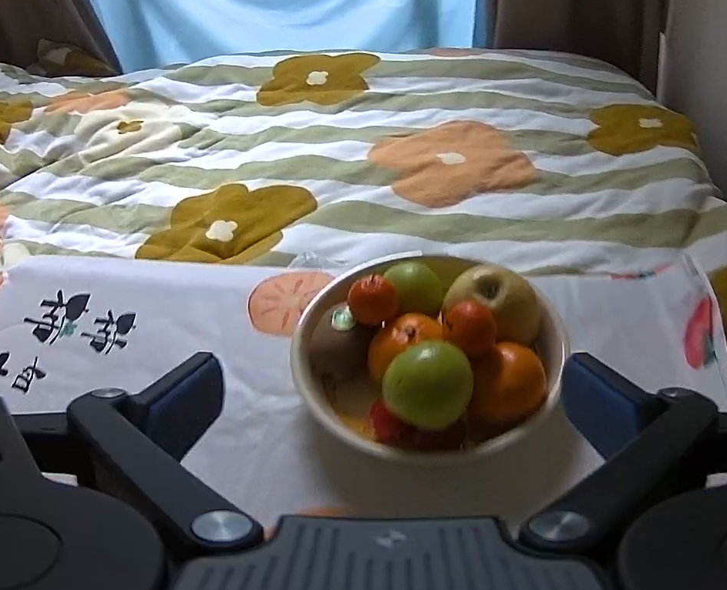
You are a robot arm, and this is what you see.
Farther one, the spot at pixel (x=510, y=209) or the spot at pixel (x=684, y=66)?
the spot at pixel (x=684, y=66)
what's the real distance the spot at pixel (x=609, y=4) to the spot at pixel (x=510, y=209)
approx. 88.6 cm
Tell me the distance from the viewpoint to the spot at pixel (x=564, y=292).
approx. 48.1 cm
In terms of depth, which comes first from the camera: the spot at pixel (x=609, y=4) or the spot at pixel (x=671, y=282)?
the spot at pixel (x=671, y=282)
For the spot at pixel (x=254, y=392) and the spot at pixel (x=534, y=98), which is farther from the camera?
the spot at pixel (x=534, y=98)
